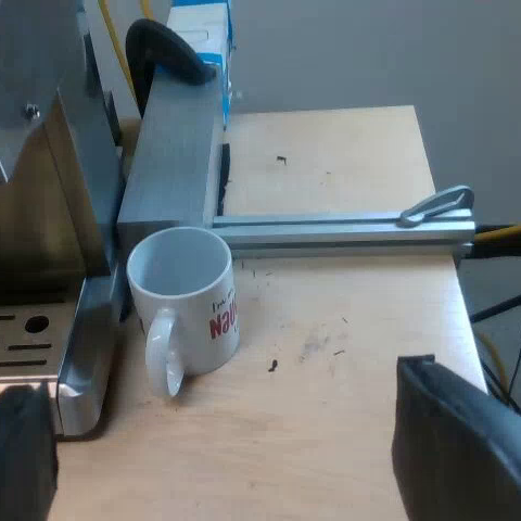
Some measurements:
Along the viewing direction, how far away is the mug @ [180, 266]? Use inches. A rough figure will do.
22 inches
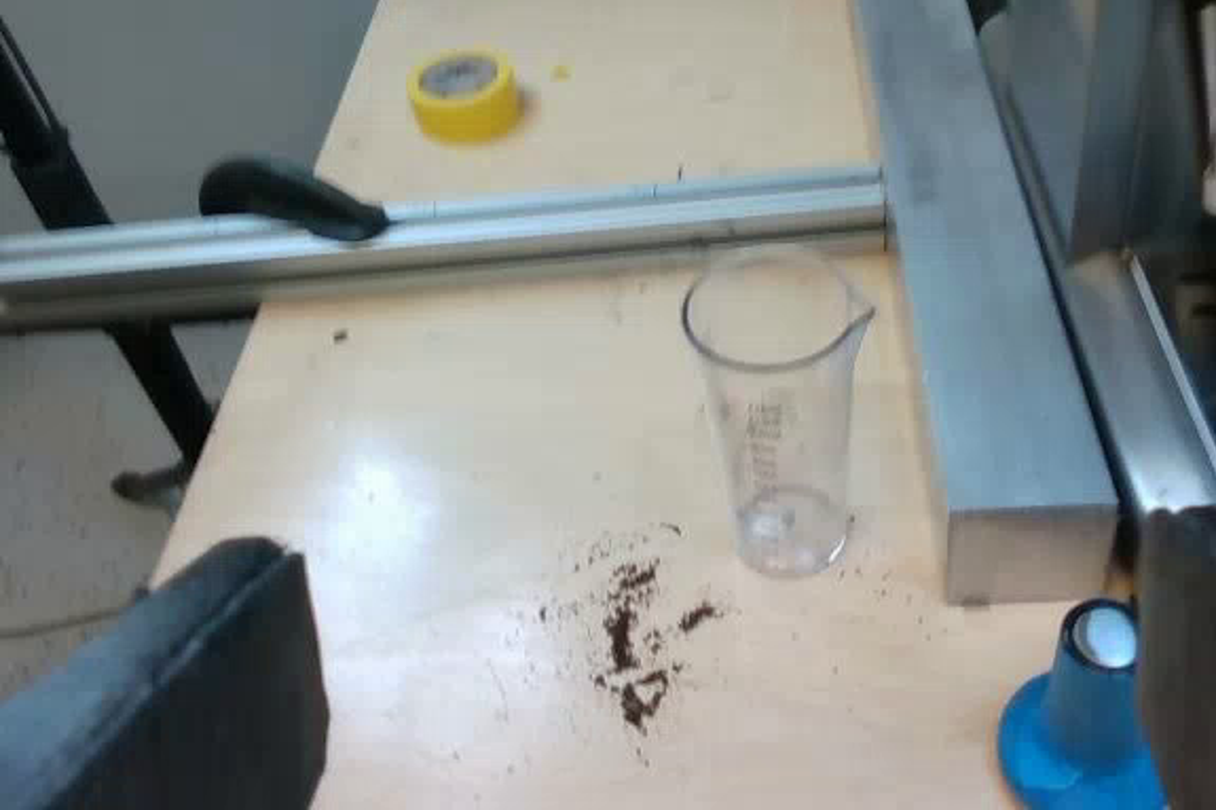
Along the viewing direction, how far away is the espresso machine @ [1168, 43]? Use inches. A rough figure will do.
16 inches
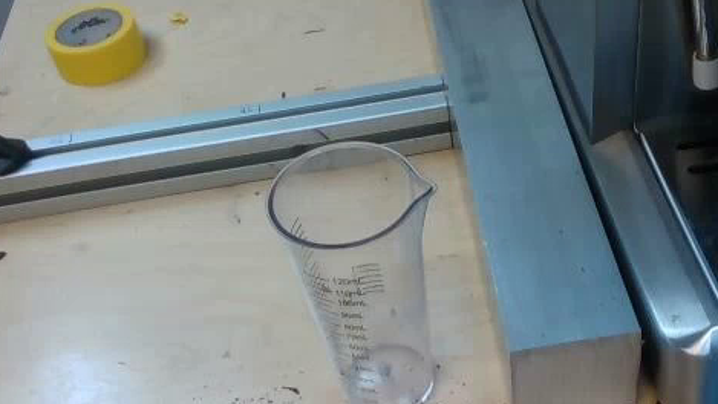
Along the viewing direction, how far away is the yellow tape roll @ [97, 45]? Use inches. A rough figure will do.
22 inches
